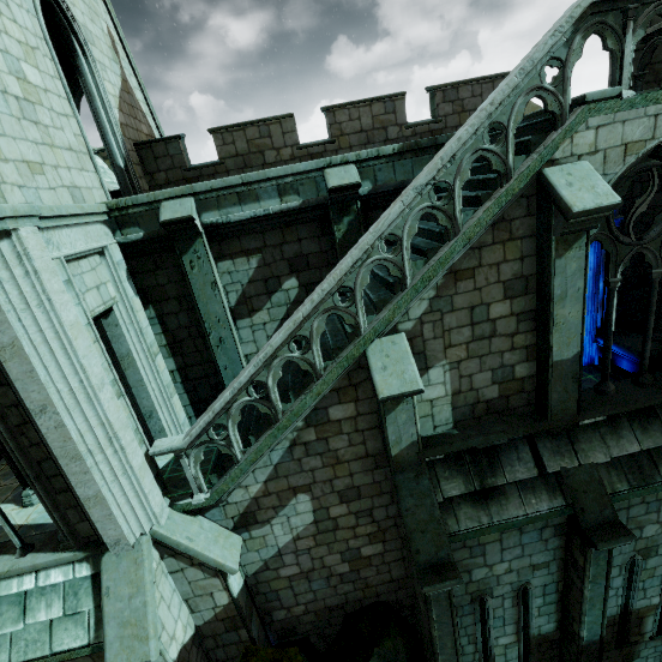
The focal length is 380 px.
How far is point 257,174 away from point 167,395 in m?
5.10

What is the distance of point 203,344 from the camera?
9.09 metres

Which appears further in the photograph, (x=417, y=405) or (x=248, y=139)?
(x=248, y=139)

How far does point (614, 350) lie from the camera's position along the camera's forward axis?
9.55 meters

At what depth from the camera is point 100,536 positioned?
6523mm

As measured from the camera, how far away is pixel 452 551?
7.23 m

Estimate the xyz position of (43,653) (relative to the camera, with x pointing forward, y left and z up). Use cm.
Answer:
(621, 468, -527)

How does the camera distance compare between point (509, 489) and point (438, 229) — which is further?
point (509, 489)

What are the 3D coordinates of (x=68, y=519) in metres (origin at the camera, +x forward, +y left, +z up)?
(6.53, 4.44, -3.21)

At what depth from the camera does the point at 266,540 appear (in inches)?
314

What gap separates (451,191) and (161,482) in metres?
7.44

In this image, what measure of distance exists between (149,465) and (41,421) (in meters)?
2.17

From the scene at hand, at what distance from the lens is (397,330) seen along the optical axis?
673 cm

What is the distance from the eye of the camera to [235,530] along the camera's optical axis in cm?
780

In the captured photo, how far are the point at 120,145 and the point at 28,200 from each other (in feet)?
15.8

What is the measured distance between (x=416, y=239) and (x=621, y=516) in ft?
22.6

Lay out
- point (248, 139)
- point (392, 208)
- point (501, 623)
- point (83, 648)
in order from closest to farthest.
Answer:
1. point (392, 208)
2. point (83, 648)
3. point (501, 623)
4. point (248, 139)

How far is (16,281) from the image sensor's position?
5.12 m

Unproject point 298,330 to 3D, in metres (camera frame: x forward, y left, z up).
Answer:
(6.42, 0.54, 0.00)

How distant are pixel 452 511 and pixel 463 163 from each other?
595 centimetres

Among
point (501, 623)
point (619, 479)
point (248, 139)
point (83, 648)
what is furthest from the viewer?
point (248, 139)

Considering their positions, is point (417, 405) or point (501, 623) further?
point (501, 623)

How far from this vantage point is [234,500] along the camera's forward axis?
7571 millimetres
